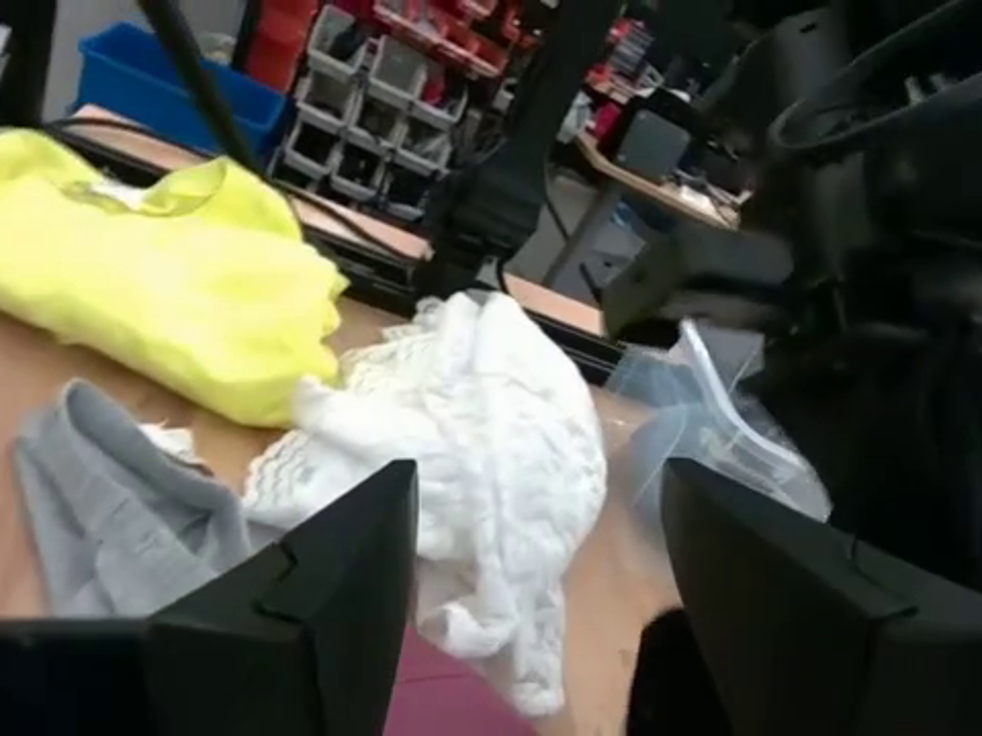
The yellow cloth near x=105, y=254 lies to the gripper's left.
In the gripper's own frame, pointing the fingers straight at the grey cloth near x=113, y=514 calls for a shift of 17 centimetres left and 11 centimetres down.
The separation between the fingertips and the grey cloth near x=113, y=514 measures 25 centimetres.
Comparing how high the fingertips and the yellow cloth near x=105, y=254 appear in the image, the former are lower.
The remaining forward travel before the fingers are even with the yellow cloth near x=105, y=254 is 30 centimetres.
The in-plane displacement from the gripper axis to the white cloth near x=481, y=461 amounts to 1 centimetre left and 12 centimetres down.
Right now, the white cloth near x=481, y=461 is 26 centimetres from the gripper tips.
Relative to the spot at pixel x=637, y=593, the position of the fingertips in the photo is higher.
